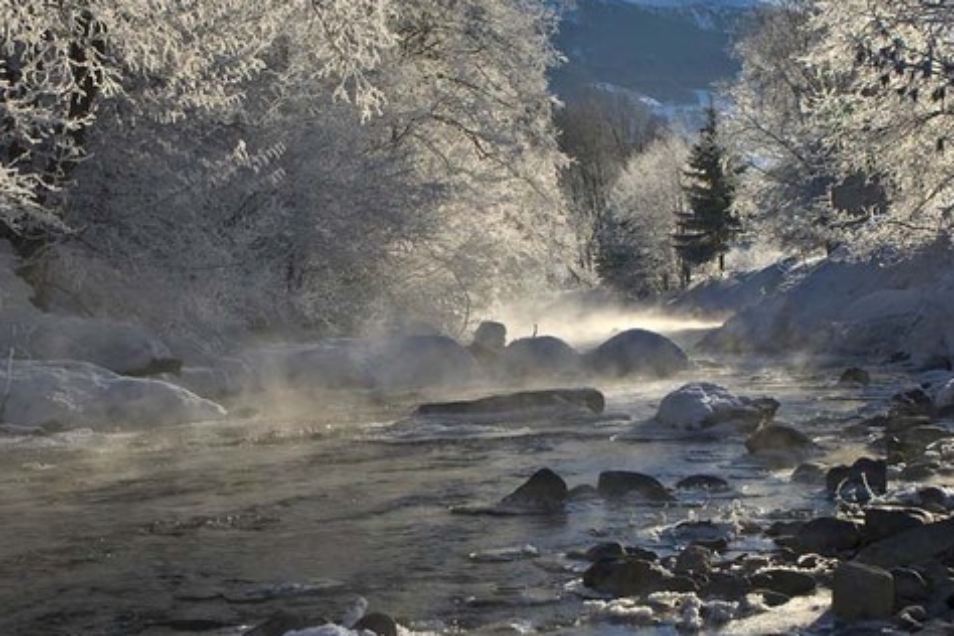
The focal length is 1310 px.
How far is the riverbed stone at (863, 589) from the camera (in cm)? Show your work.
Edges: (831, 592), (895, 592)
Physical size: about 25.8 cm
Size in pixels = 895 - 831 = 64 px
Depth = focal length * physical size / size in pixels = 1310 * 25.8 / 64 = 528.1 cm
